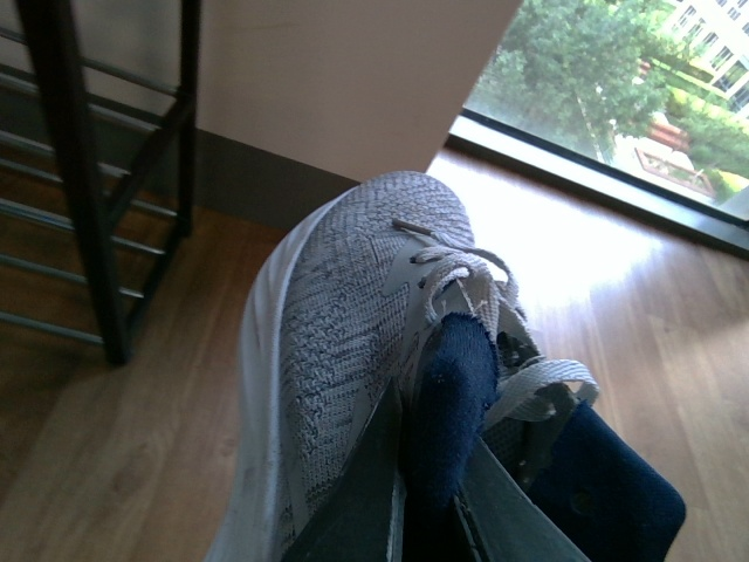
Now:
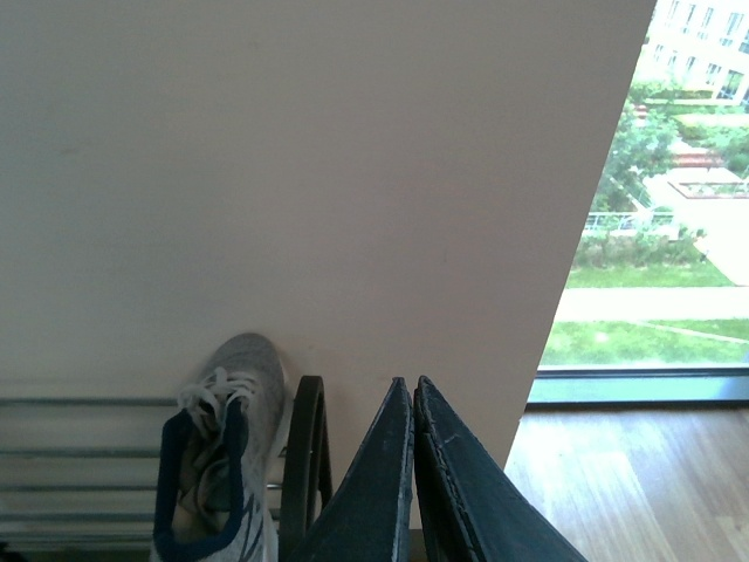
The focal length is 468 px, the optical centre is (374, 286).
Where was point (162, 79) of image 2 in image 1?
out of view
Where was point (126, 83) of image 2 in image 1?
out of view
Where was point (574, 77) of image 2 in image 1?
out of view
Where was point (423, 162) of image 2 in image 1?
out of view
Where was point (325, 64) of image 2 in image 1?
out of view
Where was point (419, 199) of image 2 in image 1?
out of view
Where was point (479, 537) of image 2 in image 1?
on the gripper
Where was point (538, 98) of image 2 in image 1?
out of view
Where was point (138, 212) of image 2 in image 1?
out of view
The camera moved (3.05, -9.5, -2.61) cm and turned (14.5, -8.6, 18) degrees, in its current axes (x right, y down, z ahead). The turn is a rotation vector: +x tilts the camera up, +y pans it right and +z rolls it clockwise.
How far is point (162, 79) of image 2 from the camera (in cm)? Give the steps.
In image 1: out of view, so can't triangulate
Depth by eye: about 34.8 cm
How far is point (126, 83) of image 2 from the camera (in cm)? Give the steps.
In image 1: out of view, so can't triangulate
Depth by eye: about 34.9 cm
